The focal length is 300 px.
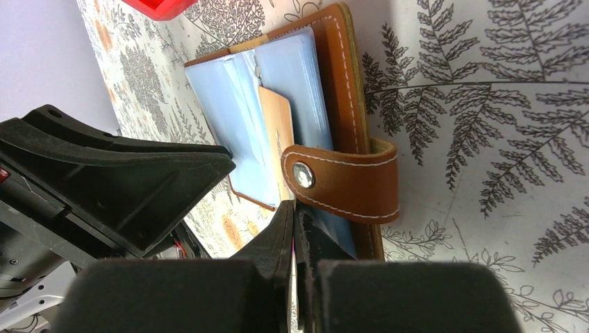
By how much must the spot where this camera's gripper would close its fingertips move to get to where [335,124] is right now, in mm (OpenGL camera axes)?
(16, 36, 30)

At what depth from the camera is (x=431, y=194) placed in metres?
0.107

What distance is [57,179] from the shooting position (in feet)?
0.518

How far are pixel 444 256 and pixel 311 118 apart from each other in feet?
0.239

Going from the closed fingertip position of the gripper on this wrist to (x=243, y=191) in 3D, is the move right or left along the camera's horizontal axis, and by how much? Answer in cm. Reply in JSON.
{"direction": "left", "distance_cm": 3.9}

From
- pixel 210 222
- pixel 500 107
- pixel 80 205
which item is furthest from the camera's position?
pixel 210 222

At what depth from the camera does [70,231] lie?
16.8 centimetres

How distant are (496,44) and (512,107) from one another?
0.017 metres

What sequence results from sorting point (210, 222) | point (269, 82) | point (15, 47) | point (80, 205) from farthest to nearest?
point (15, 47) → point (210, 222) → point (80, 205) → point (269, 82)

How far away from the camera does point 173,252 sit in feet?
1.714

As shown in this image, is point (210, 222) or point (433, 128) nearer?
point (433, 128)

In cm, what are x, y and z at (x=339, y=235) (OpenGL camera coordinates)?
(1.8, -2.8, -13.0)

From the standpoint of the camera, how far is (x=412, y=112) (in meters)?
0.100

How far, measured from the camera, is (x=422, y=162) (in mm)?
104

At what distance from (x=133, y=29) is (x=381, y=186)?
0.321 metres

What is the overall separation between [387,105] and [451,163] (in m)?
0.029

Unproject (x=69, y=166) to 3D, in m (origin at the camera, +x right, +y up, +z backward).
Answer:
(-0.125, 0.002, -0.163)

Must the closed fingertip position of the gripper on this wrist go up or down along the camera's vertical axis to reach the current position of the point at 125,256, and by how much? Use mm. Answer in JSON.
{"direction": "down", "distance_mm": 35}

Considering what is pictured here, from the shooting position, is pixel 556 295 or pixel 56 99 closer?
pixel 556 295

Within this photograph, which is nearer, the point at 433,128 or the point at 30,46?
the point at 433,128

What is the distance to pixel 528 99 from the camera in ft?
0.244

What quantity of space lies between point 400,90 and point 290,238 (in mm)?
61

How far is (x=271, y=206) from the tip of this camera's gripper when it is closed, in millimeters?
54

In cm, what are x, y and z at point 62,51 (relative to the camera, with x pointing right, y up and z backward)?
(-41.7, 21.1, -52.7)

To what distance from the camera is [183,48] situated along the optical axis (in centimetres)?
22.3

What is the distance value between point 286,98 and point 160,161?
0.097 meters

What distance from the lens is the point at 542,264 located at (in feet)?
0.283
